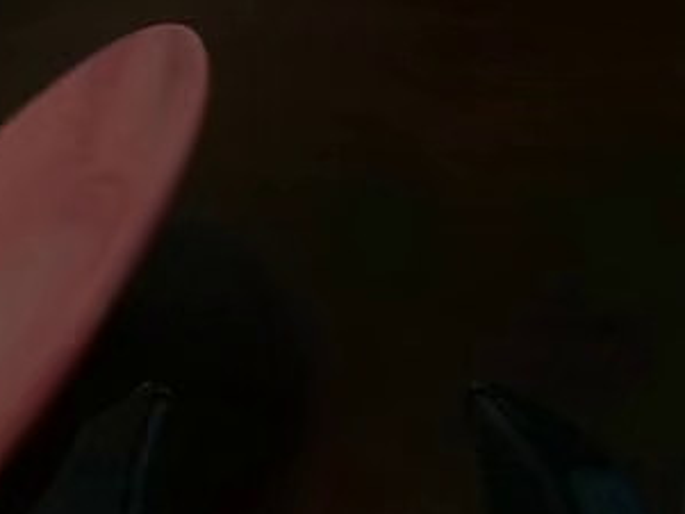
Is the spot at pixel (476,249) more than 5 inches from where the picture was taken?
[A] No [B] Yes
[B] Yes
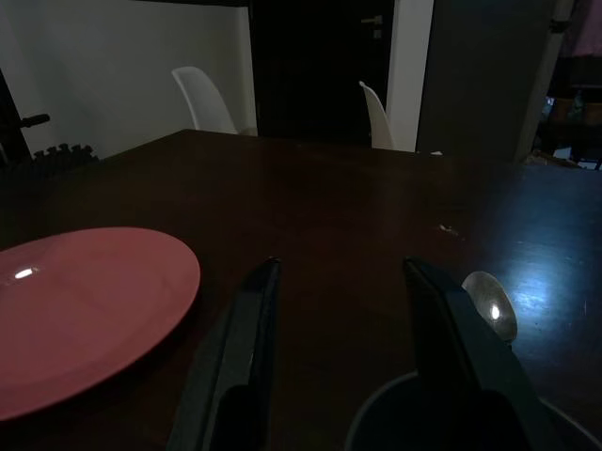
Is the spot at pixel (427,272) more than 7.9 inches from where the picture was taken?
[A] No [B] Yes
[A] No
